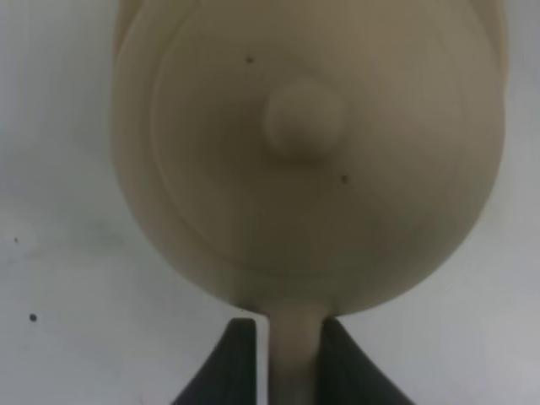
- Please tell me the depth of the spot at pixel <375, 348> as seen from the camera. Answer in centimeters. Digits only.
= 18.3
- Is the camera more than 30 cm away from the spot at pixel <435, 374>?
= nope
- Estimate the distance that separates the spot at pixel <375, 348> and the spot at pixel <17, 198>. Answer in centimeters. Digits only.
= 13.0
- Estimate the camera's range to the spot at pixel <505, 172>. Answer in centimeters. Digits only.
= 16.4
